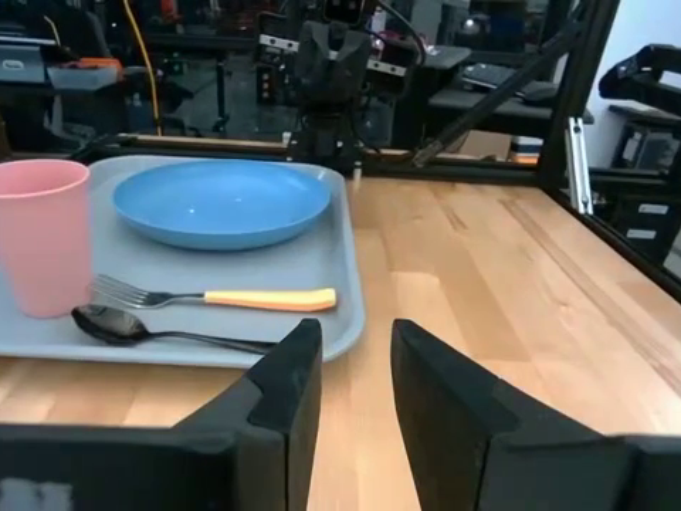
The spoon sideways from the fingers: how far (centimeters)? Digits only. Use signs: + is right.
Answer:
-16.2
The fork sideways from the fingers: how far (centimeters)? Digits only. Count right as positive.
Answer:
-0.6
Advance the TCP 20 cm along its approach direction: would it remain short of the fork? Return a boolean.
Answer:
true
If we only count the gripper's forward direction, how far is the spoon from the fingertips (centimeters)? Digits only.
Answer:
20.4
